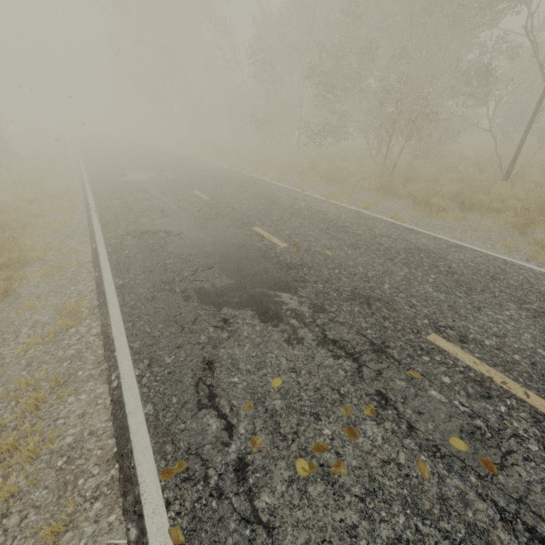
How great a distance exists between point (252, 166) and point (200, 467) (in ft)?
53.6

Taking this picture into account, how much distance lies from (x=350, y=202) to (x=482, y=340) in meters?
7.29

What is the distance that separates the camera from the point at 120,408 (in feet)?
10.3

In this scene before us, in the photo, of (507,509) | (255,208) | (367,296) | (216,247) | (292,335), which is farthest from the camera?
(255,208)

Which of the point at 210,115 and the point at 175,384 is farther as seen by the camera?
the point at 210,115

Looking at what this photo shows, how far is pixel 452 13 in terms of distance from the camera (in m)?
11.6

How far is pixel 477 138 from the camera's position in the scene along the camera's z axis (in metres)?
23.5

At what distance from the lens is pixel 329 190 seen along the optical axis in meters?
11.6

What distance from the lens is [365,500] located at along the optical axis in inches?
87.9

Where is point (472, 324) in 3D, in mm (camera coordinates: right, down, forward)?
(2855, 749, 3896)

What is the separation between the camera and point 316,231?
7062 millimetres

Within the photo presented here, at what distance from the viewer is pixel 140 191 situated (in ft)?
37.5

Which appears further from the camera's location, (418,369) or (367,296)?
(367,296)

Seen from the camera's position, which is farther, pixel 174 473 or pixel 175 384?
pixel 175 384

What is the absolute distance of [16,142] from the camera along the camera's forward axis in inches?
1302

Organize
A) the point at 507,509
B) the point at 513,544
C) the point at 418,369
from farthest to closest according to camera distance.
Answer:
the point at 418,369 → the point at 507,509 → the point at 513,544

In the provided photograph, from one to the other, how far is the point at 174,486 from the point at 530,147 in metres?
25.8

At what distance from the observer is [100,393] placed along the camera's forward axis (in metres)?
3.40

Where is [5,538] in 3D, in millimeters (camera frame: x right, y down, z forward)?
(-2237, 2230, 2283)

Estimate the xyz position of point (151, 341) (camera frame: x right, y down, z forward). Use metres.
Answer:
(-1.76, 1.00, 3.96)

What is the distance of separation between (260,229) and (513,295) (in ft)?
17.5
